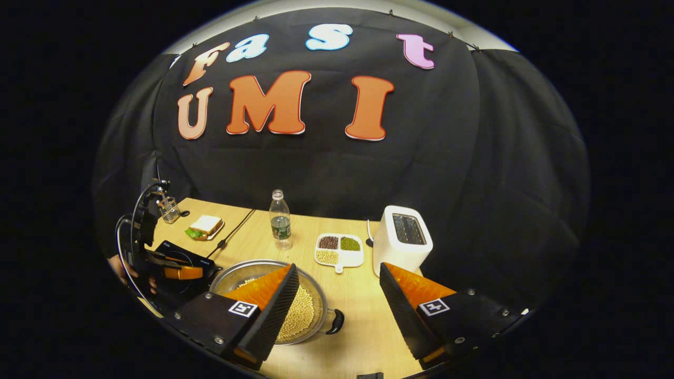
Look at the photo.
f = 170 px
The real-world distance between the surface at x=296, y=201 and the surface at x=470, y=206 is approximately 88.1 cm.
The real-world distance between the surface at x=441, y=197 and the surface at x=206, y=116 is approximately 125.7 cm.
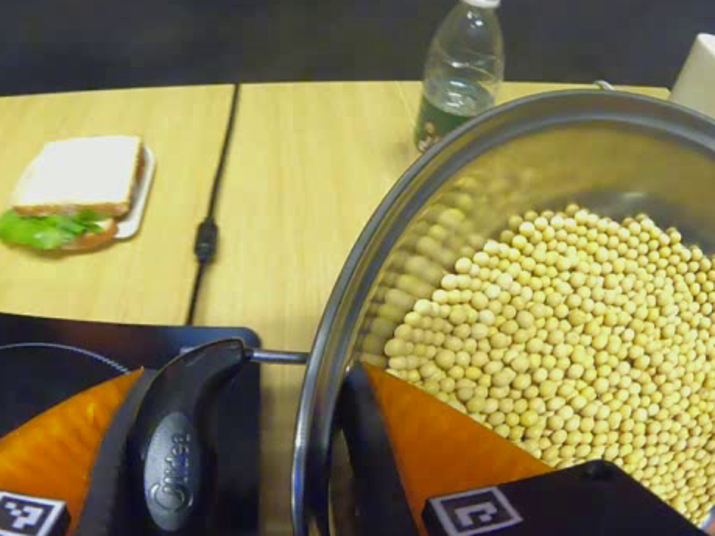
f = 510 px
The real-world distance between the steel pot at x=493, y=155 and the plate at x=140, y=192 is approximately 33.8 cm.
The real-world distance between the surface at x=564, y=239 and the surface at x=242, y=125 is approximately 40.0 cm.
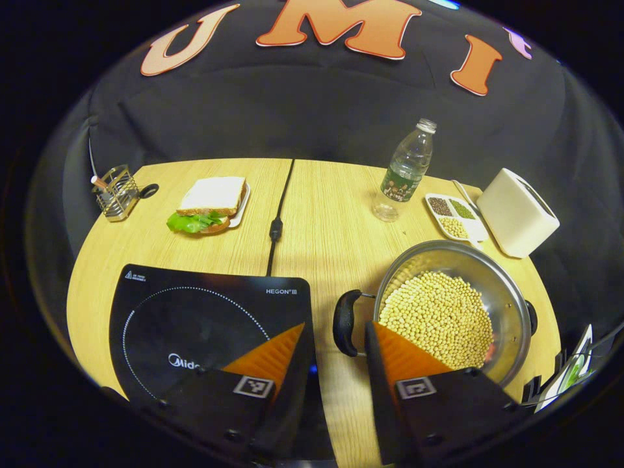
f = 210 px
The real-world distance between the black induction cooktop at x=195, y=312 and the surface at x=438, y=175 is approximately 73.7 cm.
The real-world distance between the surface at x=431, y=192 and the plate at x=240, y=210 is approximately 48.6 cm.
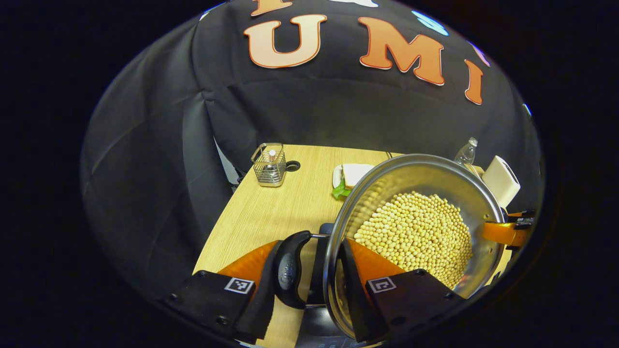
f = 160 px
The real-world distance between the steel pot at x=425, y=170 and the surface at x=383, y=197 is approximately 7.8 cm.
The real-world distance between the surface at x=361, y=127 and the surface at x=367, y=275 is approximately 52.2 cm.
